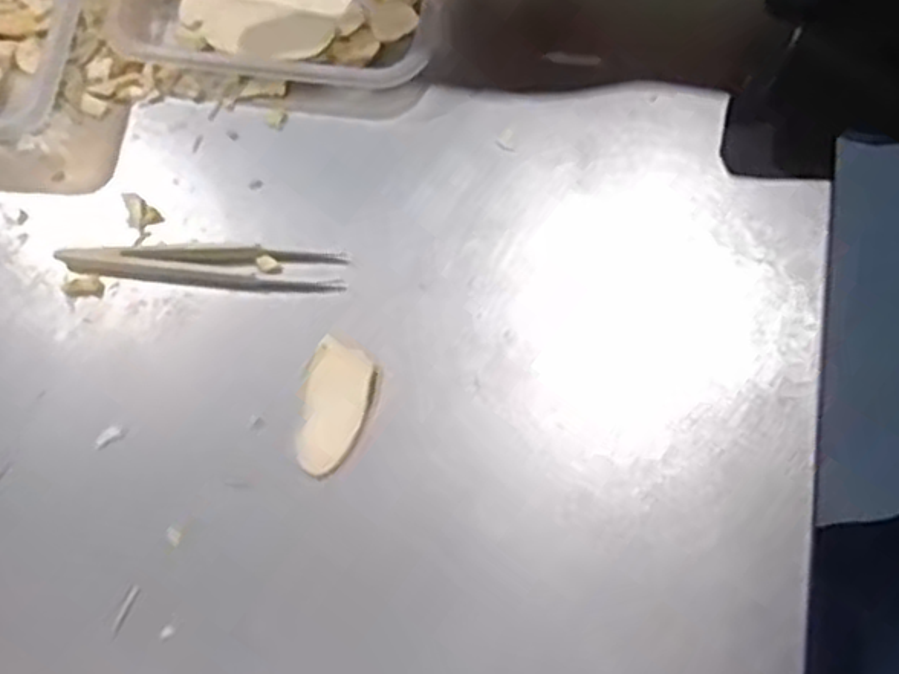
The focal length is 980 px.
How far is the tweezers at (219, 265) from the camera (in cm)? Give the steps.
Edges: (54, 252), (341, 267)
Real span across the view ~ 11.1 cm
Span in the image = sqrt((341 - 54)**2 + (267 - 252)**2) = 287 px
Distance = focal length * real span / span in the image = 980 * 11.1 / 287 = 37.9 cm
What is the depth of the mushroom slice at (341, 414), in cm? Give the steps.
Edges: (353, 345), (310, 475)
Real span across the view ~ 5.1 cm
Span in the image = sqrt((353 - 310)**2 + (475 - 345)**2) = 137 px
Distance = focal length * real span / span in the image = 980 * 5.1 / 137 = 36.5 cm
